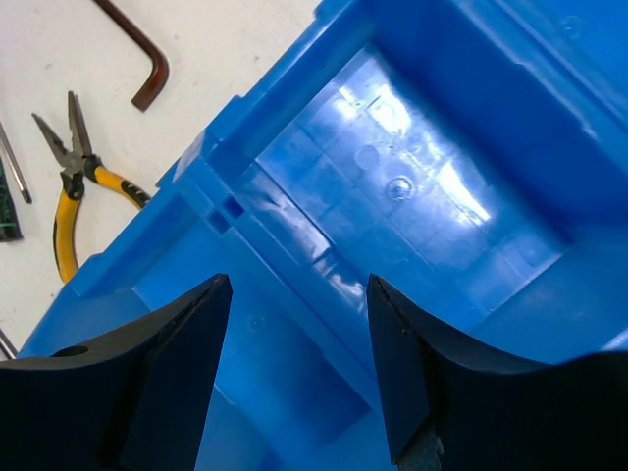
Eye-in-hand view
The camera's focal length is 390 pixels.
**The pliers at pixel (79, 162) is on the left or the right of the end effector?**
left

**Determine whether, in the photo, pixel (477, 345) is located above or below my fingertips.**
below

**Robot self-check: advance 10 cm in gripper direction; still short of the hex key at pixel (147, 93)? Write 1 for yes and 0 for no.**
1

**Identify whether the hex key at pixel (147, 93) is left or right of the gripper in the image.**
left

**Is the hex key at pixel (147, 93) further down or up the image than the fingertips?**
up

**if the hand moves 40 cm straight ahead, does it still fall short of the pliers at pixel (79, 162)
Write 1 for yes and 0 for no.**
0

